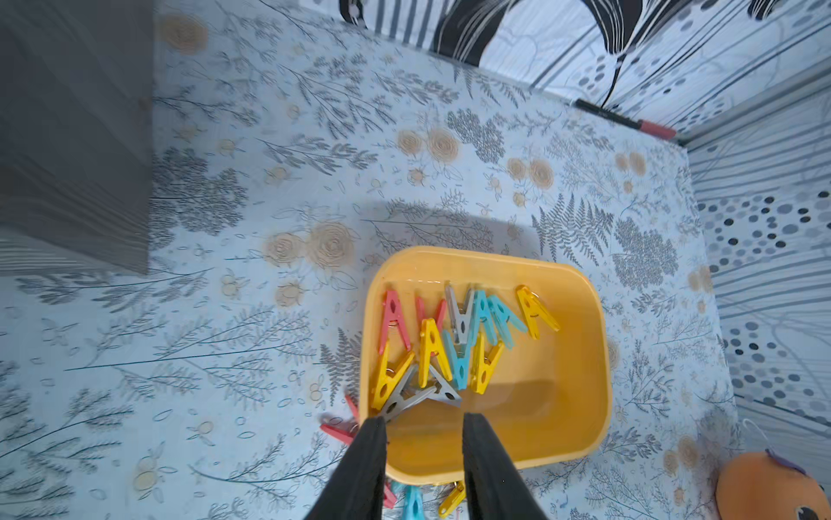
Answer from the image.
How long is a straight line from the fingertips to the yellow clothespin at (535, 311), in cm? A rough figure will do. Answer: approx 27 cm
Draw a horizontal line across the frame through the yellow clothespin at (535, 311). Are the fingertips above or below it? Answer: The fingertips appear below the yellow clothespin at (535, 311) in the frame.
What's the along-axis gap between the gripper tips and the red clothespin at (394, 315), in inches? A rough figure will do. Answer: 6 in more.
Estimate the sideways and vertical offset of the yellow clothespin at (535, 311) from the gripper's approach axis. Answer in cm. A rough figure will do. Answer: You'd move 13 cm to the right and 11 cm down.
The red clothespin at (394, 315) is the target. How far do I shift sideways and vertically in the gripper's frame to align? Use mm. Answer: The alignment correction needed for the red clothespin at (394, 315) in the gripper frame is 22 mm to the left and 76 mm down.
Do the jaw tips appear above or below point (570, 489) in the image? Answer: In the image, the jaw tips are above point (570, 489).
